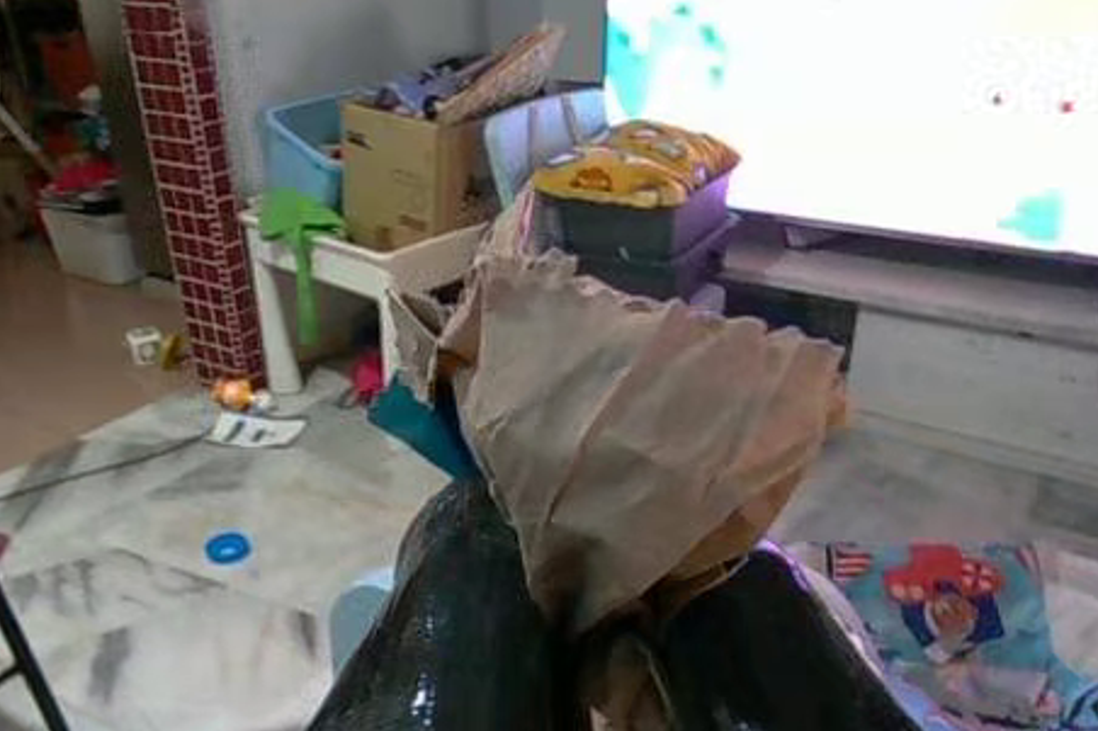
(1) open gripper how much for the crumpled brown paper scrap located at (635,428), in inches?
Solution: about 1.0in
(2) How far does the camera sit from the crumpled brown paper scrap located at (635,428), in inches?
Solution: about 2.7in
